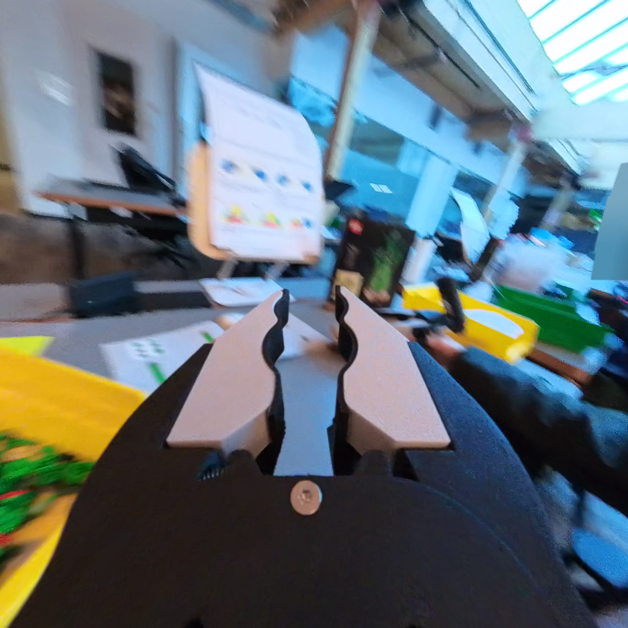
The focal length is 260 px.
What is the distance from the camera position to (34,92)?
290.7 centimetres

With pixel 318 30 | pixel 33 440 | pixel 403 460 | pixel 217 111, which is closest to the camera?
pixel 403 460

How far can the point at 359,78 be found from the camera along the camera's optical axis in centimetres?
291.9

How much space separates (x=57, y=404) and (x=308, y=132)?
0.763 meters

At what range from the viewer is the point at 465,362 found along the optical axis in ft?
1.522

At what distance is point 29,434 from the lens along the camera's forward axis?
270 mm

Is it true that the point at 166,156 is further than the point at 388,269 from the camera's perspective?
Yes

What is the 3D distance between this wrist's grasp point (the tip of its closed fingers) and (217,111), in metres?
0.618

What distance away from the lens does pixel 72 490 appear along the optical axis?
0.241 m

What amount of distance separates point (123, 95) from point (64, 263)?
7.947 ft

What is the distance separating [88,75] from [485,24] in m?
5.039

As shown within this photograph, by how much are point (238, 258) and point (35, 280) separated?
2338 millimetres

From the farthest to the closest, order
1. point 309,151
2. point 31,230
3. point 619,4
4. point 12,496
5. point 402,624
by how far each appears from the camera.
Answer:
1. point 619,4
2. point 31,230
3. point 309,151
4. point 12,496
5. point 402,624

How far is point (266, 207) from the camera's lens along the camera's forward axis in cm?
63.5

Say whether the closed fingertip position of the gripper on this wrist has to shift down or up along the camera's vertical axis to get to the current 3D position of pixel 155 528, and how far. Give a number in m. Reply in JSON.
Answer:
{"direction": "down", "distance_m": 0.052}

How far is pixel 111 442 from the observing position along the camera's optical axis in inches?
2.52

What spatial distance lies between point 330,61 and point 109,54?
9.262ft

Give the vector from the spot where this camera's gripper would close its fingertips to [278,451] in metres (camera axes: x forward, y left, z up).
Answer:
(0.169, 0.043, -0.182)

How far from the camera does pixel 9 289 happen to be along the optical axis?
521mm

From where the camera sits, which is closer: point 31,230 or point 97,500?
point 97,500

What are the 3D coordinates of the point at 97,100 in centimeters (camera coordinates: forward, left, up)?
(316.8, 260.1, 256.2)

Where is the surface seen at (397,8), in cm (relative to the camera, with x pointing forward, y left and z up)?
(322.6, -102.7, 374.7)

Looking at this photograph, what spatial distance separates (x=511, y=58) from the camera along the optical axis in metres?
4.080

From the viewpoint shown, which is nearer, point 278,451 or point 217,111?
point 278,451

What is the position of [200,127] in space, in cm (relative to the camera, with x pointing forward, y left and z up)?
(358.7, 154.3, 253.6)

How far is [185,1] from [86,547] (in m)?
5.215

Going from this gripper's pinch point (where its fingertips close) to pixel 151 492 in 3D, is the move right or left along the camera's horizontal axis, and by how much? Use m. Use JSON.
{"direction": "left", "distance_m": 0.033}
